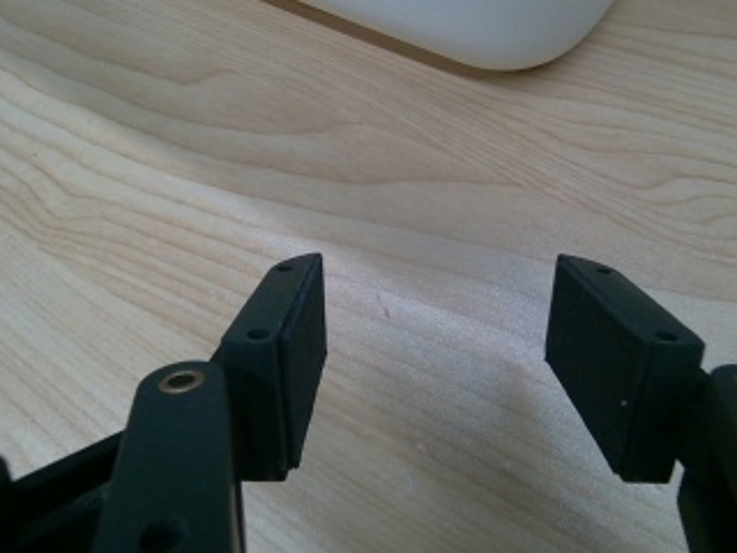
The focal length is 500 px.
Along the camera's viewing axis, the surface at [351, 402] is 12.3 cm out.
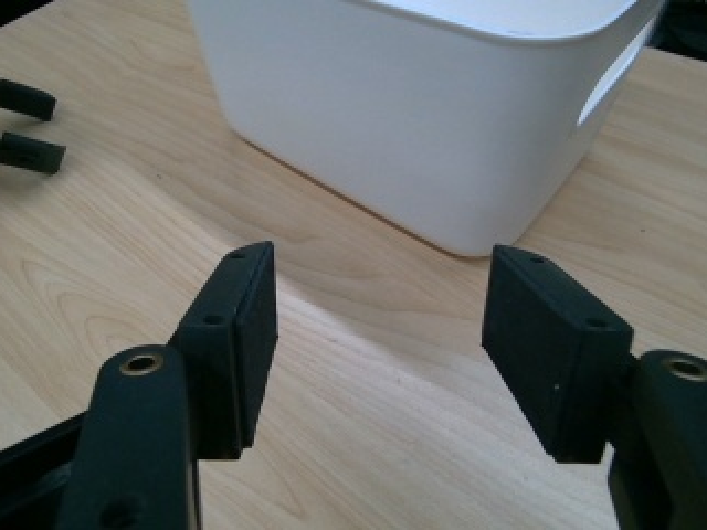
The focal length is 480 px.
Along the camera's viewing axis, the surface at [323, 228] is 31.8 cm out.
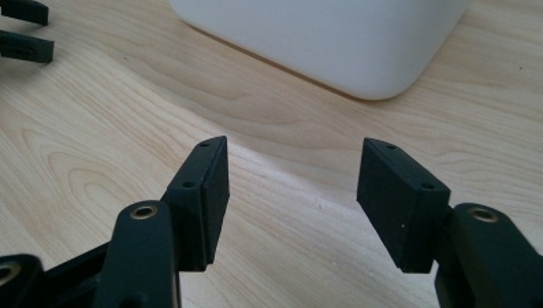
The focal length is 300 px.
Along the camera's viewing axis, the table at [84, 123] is 24.9 cm out.
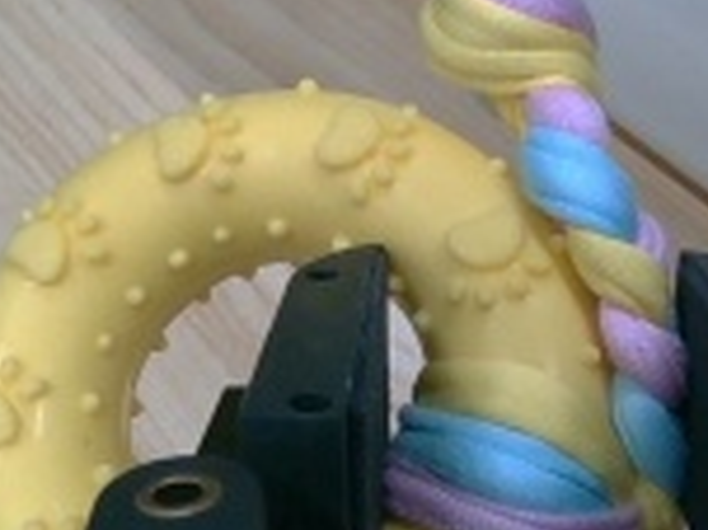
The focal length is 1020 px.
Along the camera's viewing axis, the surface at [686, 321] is 8.5 cm out.
